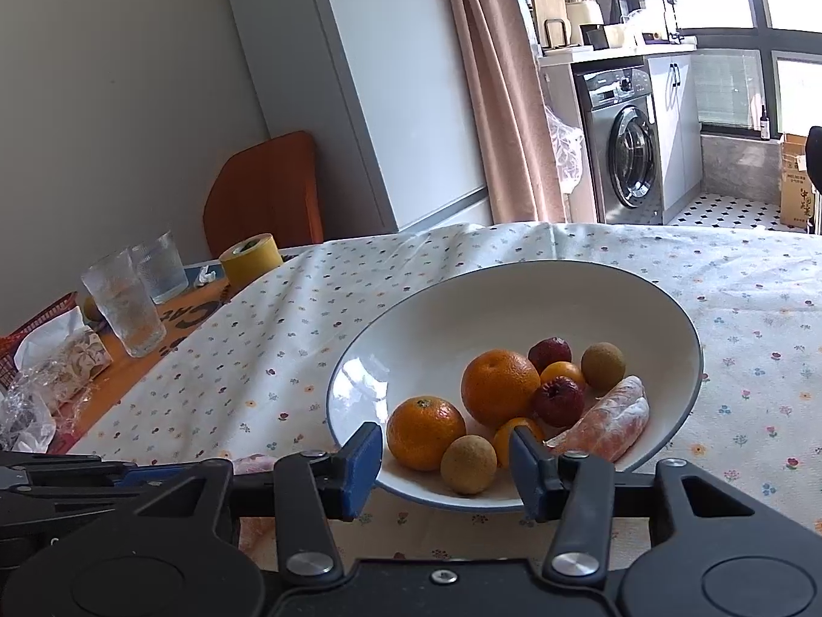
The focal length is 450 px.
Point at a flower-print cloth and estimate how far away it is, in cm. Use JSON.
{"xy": [805, 407], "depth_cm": 18.8}
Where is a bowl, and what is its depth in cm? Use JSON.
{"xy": [415, 349], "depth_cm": 30.3}
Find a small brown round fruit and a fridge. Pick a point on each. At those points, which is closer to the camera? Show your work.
Small brown round fruit: pixel (468, 465), depth ~ 19.5 cm
Fridge: pixel (344, 21), depth ~ 81.7 cm
Depths: 19.5 < 81.7
Answer: small brown round fruit
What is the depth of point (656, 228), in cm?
41.4
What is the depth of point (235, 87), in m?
1.154
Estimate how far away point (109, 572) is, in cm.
4.4
